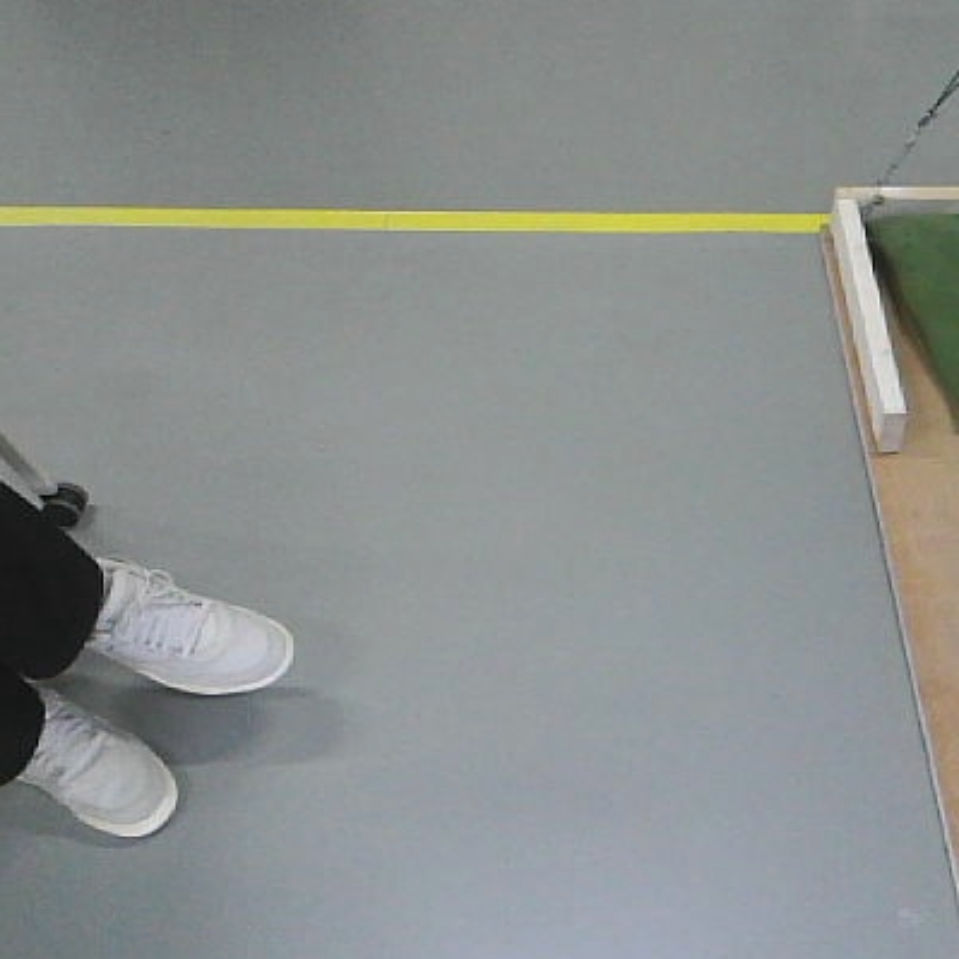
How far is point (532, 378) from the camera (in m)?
1.851
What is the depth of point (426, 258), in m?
2.030
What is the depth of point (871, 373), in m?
1.751
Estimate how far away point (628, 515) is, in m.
1.676
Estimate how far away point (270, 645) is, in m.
1.374
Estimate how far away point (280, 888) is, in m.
1.335
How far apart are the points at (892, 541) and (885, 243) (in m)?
0.589
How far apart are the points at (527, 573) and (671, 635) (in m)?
0.218
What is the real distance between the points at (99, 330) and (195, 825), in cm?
94.8
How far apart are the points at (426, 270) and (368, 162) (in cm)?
33.3
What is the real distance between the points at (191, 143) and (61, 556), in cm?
134.3
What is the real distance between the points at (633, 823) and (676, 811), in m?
0.055
